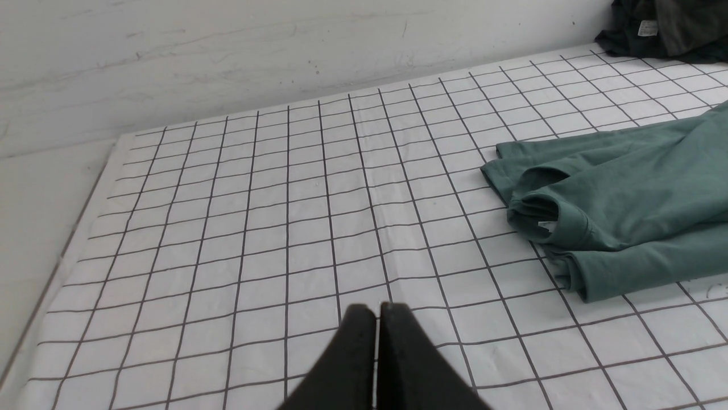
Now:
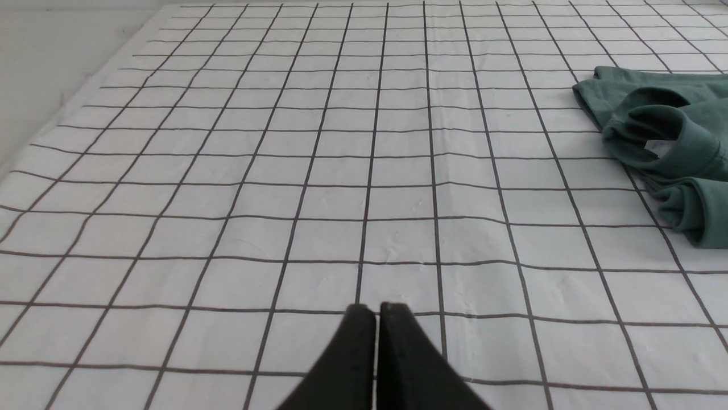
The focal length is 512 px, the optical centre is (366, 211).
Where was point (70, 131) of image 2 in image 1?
[76, 289]
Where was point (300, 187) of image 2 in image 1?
[283, 306]
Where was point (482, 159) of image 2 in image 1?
[420, 250]
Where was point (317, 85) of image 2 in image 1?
[276, 201]
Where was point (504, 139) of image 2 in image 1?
[435, 228]
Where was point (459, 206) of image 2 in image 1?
[410, 299]
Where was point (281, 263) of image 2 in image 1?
[282, 381]
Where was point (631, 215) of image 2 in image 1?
[537, 282]
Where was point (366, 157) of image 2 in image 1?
[330, 266]
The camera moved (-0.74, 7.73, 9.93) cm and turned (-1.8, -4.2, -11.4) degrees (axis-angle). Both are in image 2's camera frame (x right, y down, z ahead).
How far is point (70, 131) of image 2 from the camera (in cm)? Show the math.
Match in image 1: (76, 289)
Lens distortion: small
Corrected for the turn = (76, 289) rotated by (1.8, 4.2, 11.4) degrees = (117, 217)
Disparity in y = 217 − 131 = 86 px
Pixels from centre = 217 − 211 = 6 px
Depth = (focal length × move down − pixels from centre × move ahead) / disparity = (512 × 7.73 − 6 × 9.93) / 86 = (3957.76 − 59.58) / 86 = 3898.18 / 86 = 45.3 cm
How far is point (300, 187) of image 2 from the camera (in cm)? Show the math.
Match in image 1: (283, 306)
Lens distortion: small
Corrected for the turn = (283, 306) rotated by (1.8, 4.2, 11.4) degrees = (306, 274)
Disparity in y = 274 − 187 = 87 px
Pixels from centre = 274 − 211 = 63 px
Depth = (focal length × move down − pixels from centre × move ahead) / disparity = (512 × 7.73 − 63 × 9.93) / 87 = (3957.76 − 625.59) / 87 = 3332.17 / 87 = 38.3 cm
